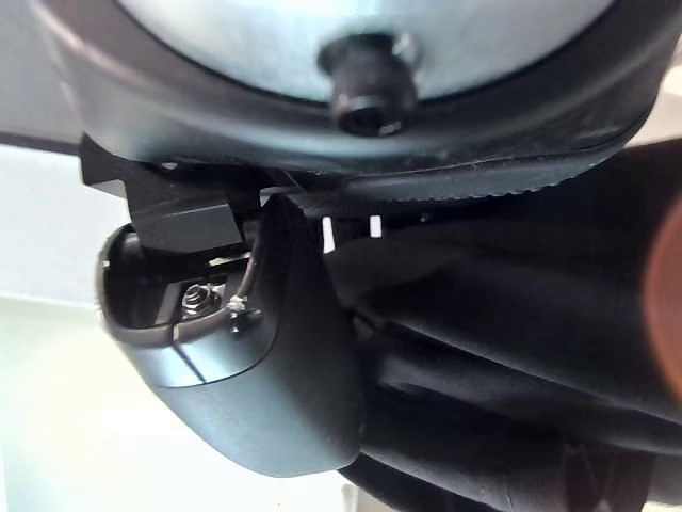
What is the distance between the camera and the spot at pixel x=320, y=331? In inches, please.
2.9 inches.

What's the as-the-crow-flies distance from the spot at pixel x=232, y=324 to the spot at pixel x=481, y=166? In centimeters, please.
5.5 centimeters.

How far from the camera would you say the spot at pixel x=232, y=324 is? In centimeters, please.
5.5 centimeters.

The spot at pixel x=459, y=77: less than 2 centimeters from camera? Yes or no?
No.

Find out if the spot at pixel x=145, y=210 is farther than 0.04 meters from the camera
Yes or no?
Yes.

